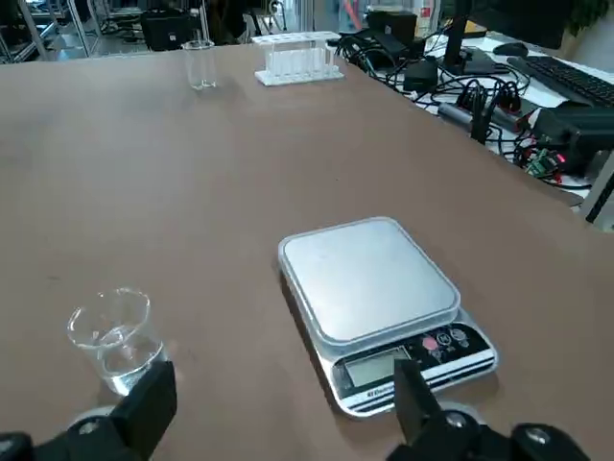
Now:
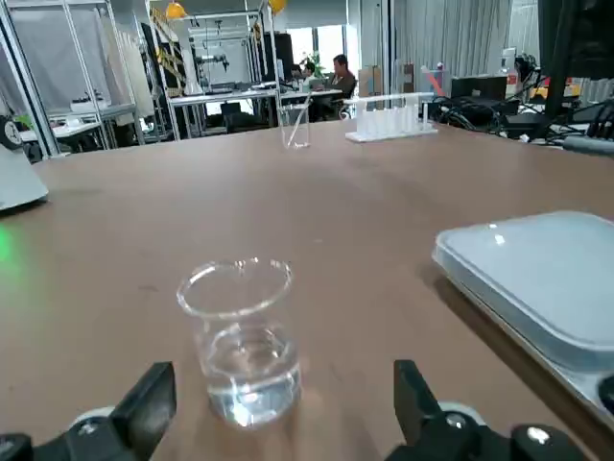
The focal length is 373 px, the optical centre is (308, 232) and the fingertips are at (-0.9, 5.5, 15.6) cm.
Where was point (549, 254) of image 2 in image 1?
[348, 264]
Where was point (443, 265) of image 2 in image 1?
[281, 267]
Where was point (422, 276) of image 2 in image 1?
[274, 267]
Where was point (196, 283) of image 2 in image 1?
[79, 316]
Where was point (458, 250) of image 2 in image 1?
[289, 257]
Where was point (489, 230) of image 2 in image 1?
[319, 238]
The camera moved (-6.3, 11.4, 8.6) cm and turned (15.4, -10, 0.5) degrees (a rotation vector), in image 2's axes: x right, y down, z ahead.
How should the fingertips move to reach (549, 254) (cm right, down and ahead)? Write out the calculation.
Same point in image 1: (348, 264)
Lens distortion: small
With the camera's turn undone = (348, 264) rotated by (-15.4, 10, -0.5) degrees = (422, 373)
Disparity in x = 422 - 549 = -127 px
Pixels from centre = 422 - 308 = 114 px
Depth = (focal length × move right - pixels from centre × move ahead) / disparity = (373 × (-6.3) - 114 × 8.6) / (-127) = (-2349.9 - 980.4) / (-127) = -3330.3 / (-127) = 26.2 cm
Right of the camera ≈ 17.1 cm
Down from the camera ≈ 1.6 cm
Offset = (right, down, depth) - fingertips = (17.1, 1.6, 26.2) - (-0.9, 5.5, 15.6) = (18.0, -3.9, 10.6) cm
Would the fingertips close on that exact spot? no
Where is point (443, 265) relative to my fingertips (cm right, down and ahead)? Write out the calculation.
Same point in image 1: (281, 267)
Lens distortion: small
With the camera's turn undone = (281, 267) rotated by (-15.4, 10, -0.5) degrees = (348, 374)
Disparity in y = 374 - 265 = 109 px
Pixels from centre = 374 - 232 = 142 px
Depth = (focal length × move down - pixels from centre × move ahead) / disparity = (373 × 11.4 - 142 × 8.6) / 109 = (4252.2 - 1221.2) / 109 = 3031 / 109 = 27.8 cm
Right of the camera = (x - centre x) × depth / focal length = (443 - 308) × 27.8 / 373 = 10.1 cm
Down from the camera = (y - centre y) × depth / focal length = (265 - 232) × 27.8 / 373 = 2.5 cm
Offset = (right, down, depth) - fingertips = (10.1, 2.5, 27.8) - (-0.9, 5.5, 15.6) = (11.0, -3.0, 12.2) cm
Would the fingertips close on that exact spot? no
